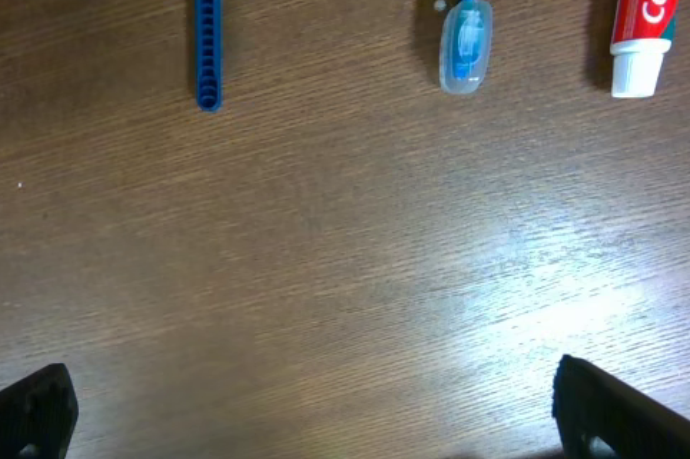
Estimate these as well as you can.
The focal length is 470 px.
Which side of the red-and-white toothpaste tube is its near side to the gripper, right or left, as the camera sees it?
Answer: left
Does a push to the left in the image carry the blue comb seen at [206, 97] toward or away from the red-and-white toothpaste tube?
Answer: away from
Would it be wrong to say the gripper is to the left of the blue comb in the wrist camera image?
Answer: yes
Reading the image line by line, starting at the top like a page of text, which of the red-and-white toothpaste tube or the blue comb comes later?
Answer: the blue comb
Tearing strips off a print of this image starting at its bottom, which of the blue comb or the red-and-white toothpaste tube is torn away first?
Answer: the blue comb
